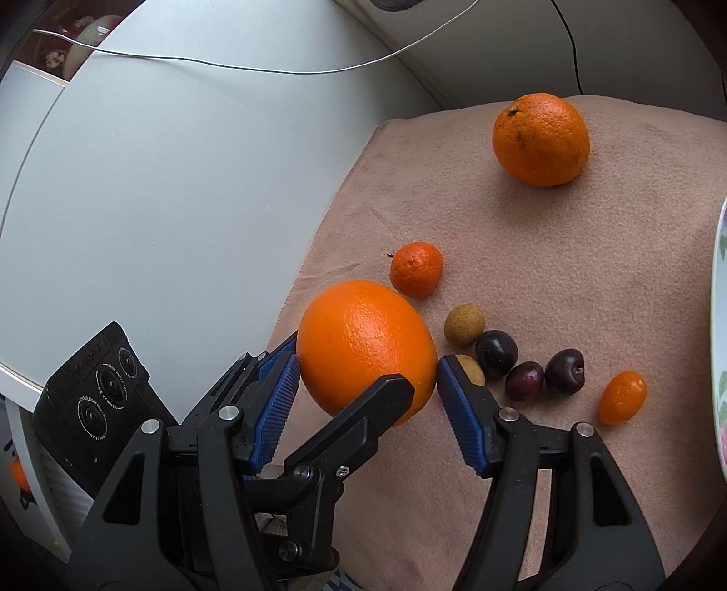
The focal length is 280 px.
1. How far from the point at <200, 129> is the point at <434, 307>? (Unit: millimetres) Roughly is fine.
281
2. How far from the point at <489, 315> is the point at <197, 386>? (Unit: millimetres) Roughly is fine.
309
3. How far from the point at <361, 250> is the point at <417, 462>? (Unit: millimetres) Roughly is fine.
200
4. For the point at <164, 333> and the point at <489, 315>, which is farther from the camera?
point at <164, 333>
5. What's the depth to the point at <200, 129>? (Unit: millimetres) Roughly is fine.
217
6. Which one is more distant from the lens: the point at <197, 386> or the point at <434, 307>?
point at <197, 386>
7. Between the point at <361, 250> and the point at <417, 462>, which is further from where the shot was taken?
point at <361, 250>
